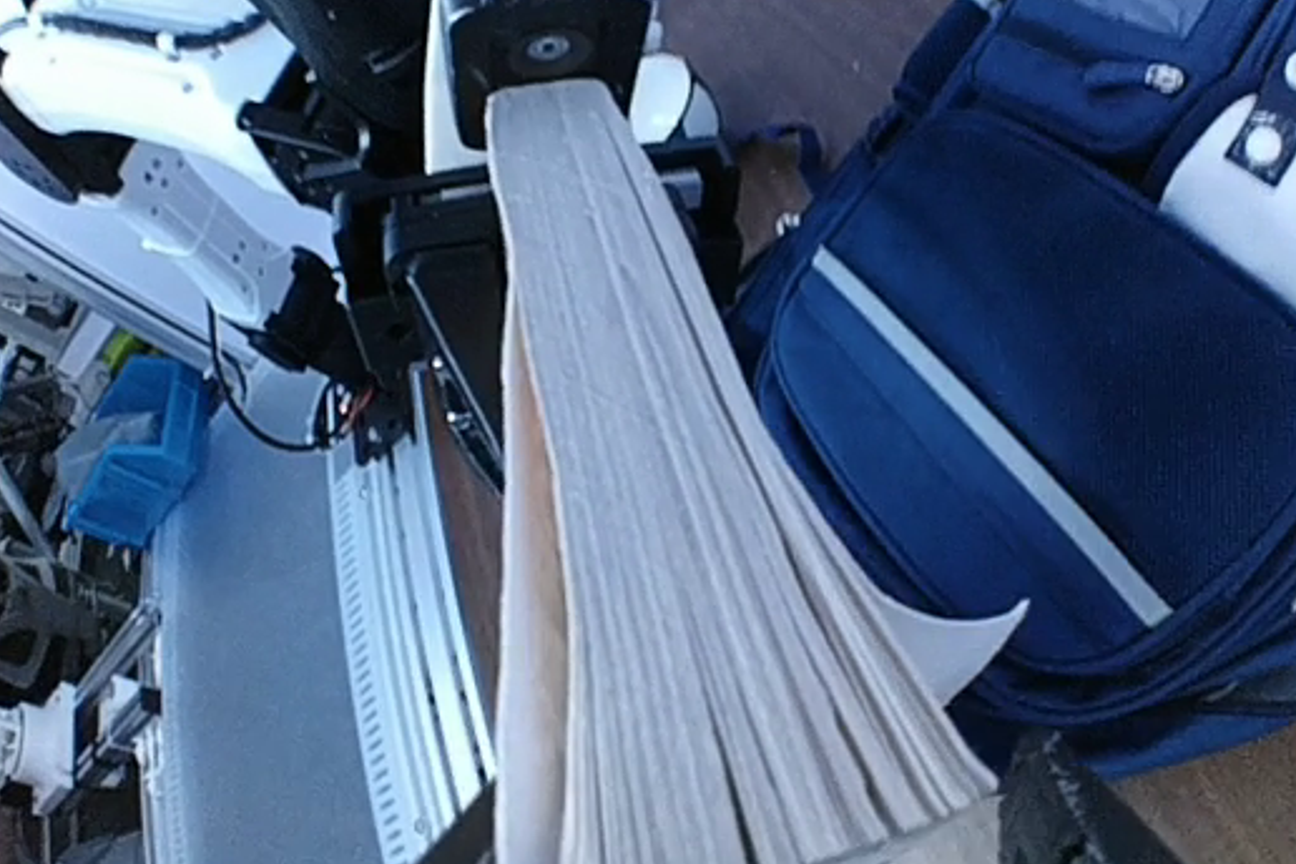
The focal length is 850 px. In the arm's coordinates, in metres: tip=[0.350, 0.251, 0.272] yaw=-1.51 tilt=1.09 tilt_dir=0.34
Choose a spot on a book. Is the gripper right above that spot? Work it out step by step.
Book: pixel (729, 739)
Where the gripper would land: (792, 774)
Offset right in the image ≈ 0.007 m (measured in the arm's xy plane; from this camera angle, the point appears left of the landing spot)
Offset up in the image ≈ 0.002 m
Image right, in the arm's axes = (cos(yaw), sin(yaw)) = (cos(-1.51), sin(-1.51)) = (0.061, -0.998)
Image up, in the arm's axes = (-sin(yaw), cos(yaw)) = (0.998, 0.061)
Move = offset right · image right + offset up · image up = 0.007 · (0.061, -0.998) + 0.002 · (0.998, 0.061) = (0.002, -0.007) m
New position = tip + move = (0.350, 0.251) + (0.002, -0.007) = (0.352, 0.244) m
Distance to move = √(0.002² + (-0.007)²) = 0.007 m
Lined up (within 0.02 m)? 0.007 < 0.02, so yes
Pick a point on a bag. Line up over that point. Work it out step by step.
Bag: pixel (1159, 337)
Where the gripper would land: (792, 774)
Offset right in the image ≈ 0.055 m
Offset up in the image ≈ 0.144 m
Image right, in the arm's axes = (cos(yaw), sin(yaw)) = (cos(-1.51), sin(-1.51)) = (0.061, -0.998)
Image up, in the arm's axes = (-sin(yaw), cos(yaw)) = (0.998, 0.061)
Move = offset right · image right + offset up · image up = 0.055 · (0.061, -0.998) + 0.144 · (0.998, 0.061) = (0.147, -0.046) m
New position = tip + move = (0.350, 0.251) + (0.147, -0.046) = (0.497, 0.205) m
Distance to move = √(0.147² + (-0.046)²) = 0.154 m
Already lined up (within 0.02 m)? 0.154 ≥ 0.02, so no
